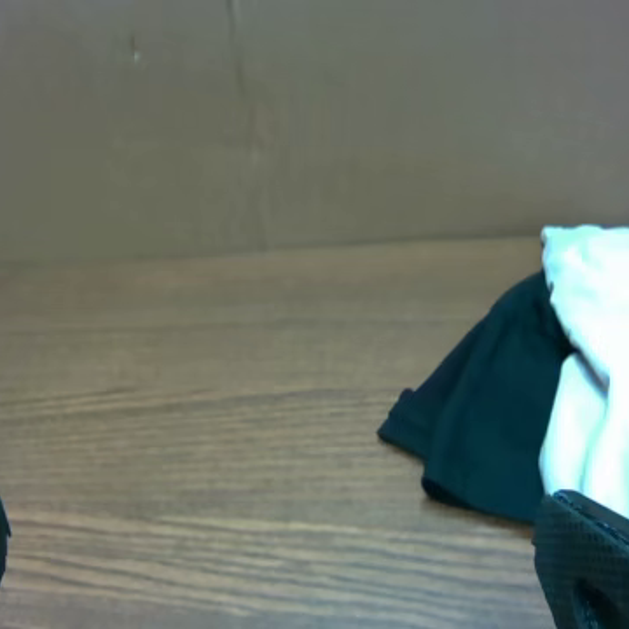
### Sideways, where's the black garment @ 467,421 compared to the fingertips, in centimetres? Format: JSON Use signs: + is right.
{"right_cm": 11.6}

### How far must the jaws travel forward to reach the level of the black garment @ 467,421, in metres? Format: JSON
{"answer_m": 0.208}

